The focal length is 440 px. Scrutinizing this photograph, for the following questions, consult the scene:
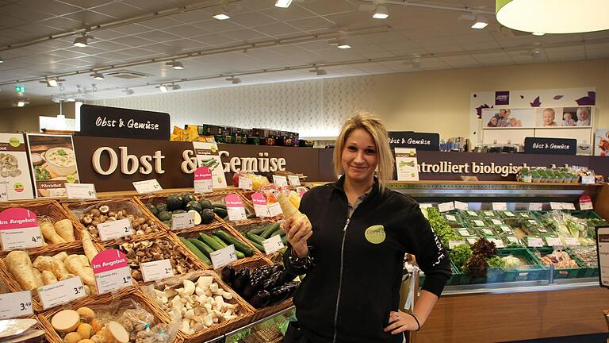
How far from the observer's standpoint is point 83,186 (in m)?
2.44

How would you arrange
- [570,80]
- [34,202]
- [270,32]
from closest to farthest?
1. [34,202]
2. [270,32]
3. [570,80]

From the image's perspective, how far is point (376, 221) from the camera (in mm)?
1753

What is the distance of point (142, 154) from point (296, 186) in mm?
1364

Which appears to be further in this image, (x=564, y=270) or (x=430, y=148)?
(x=430, y=148)

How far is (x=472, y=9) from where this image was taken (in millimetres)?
6516

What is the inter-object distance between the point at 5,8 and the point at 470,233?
7807 mm

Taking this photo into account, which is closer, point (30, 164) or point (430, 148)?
point (30, 164)

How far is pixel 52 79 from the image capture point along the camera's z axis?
41.7 feet

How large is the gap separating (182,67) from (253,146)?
7.56 m

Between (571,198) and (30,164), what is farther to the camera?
(571,198)

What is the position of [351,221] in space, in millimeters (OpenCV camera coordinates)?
(189, 198, 1763)

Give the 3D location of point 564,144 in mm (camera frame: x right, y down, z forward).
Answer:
(3090, -325, 5234)

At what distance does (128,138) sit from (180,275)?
1146mm

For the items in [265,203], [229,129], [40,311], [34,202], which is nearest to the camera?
[40,311]

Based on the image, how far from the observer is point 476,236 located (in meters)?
4.04

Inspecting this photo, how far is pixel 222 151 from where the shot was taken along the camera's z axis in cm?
362

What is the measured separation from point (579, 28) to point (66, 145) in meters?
2.55

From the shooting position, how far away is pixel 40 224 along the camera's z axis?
7.14 feet

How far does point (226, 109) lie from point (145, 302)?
43.2ft

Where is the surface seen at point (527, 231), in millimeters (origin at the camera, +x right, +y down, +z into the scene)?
(2172, 583, 4293)

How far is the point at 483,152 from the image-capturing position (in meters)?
4.79

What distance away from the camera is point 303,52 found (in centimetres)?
970
